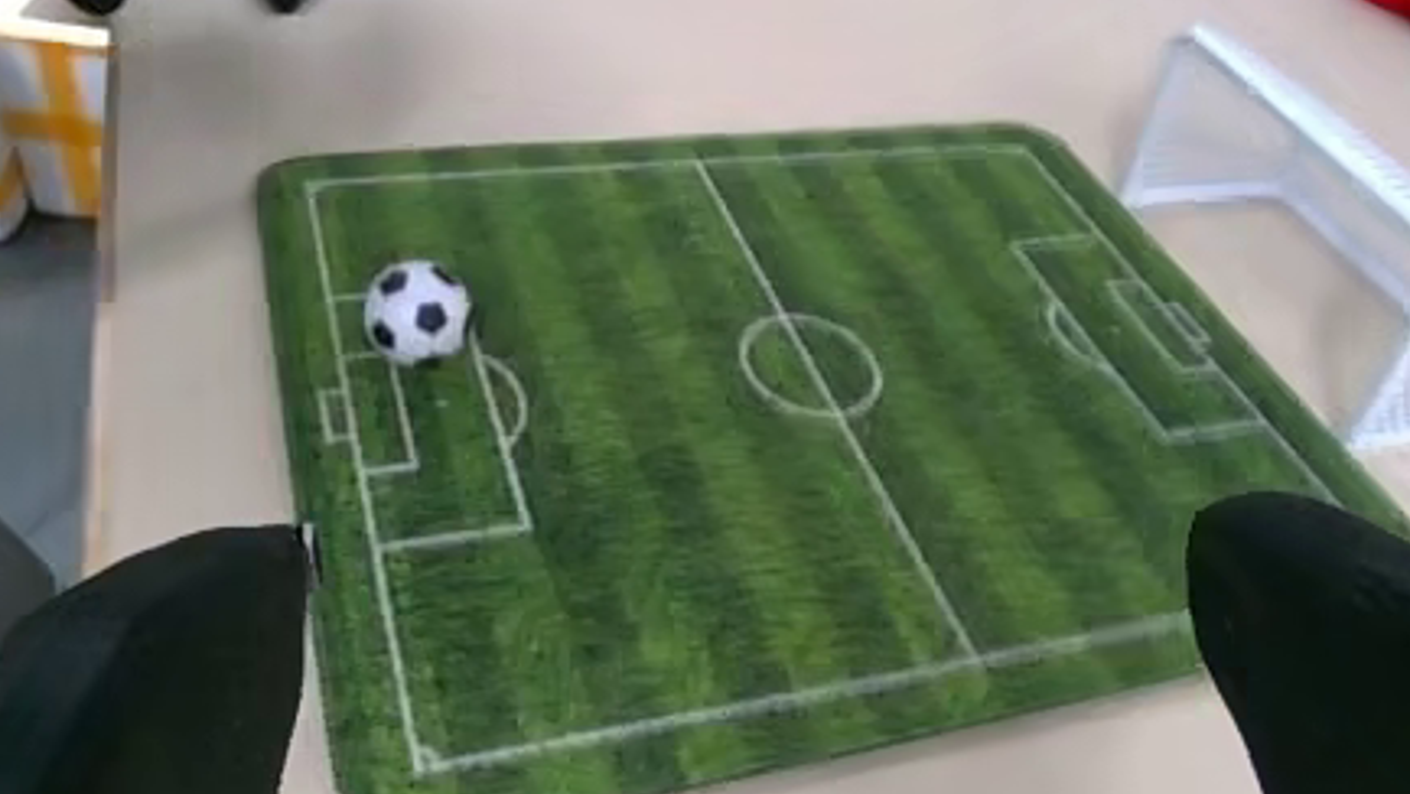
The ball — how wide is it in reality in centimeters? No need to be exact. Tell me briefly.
2 cm wide.
